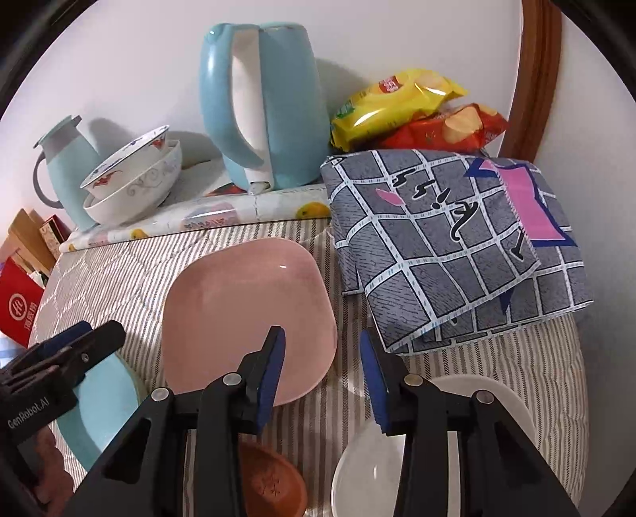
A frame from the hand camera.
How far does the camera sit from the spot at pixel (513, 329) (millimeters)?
170

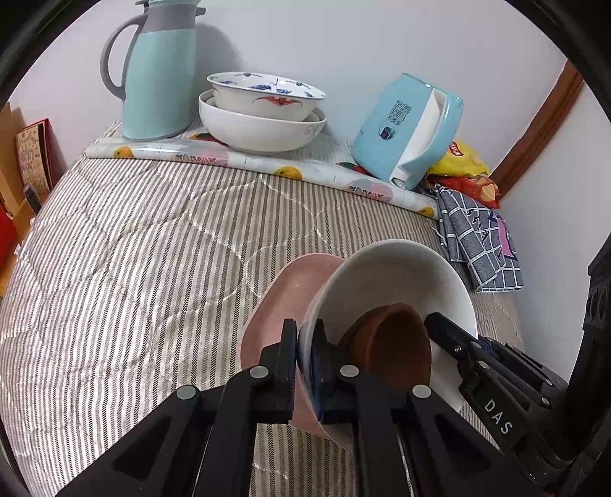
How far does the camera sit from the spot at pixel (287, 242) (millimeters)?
257

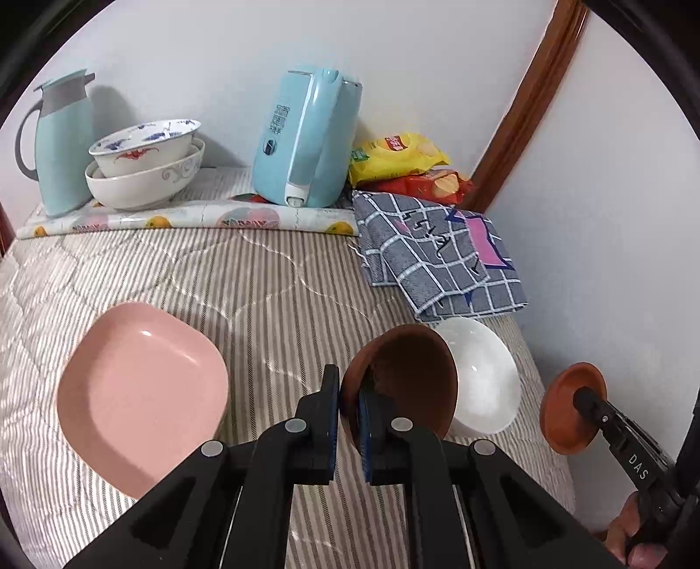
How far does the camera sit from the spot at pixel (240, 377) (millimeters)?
219

